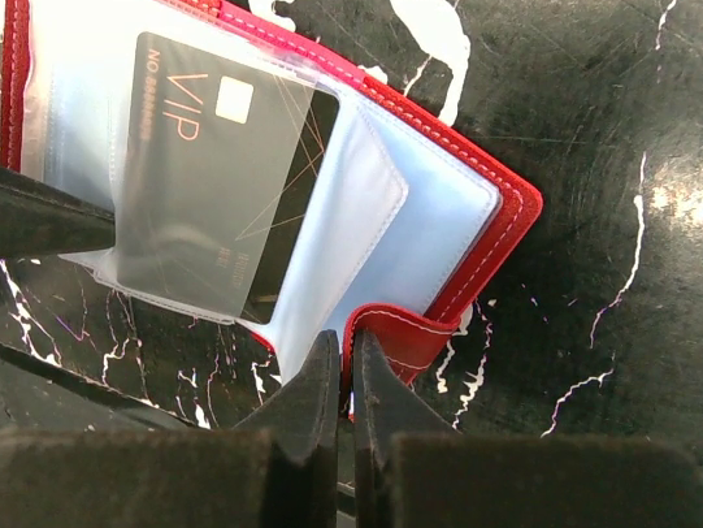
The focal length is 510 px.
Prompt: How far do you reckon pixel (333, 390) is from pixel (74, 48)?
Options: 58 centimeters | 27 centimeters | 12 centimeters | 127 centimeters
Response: 12 centimeters

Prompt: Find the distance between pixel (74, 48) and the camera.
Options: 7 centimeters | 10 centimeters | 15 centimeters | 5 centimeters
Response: 15 centimeters

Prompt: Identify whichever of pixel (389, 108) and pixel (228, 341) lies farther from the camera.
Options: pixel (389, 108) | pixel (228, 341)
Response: pixel (228, 341)

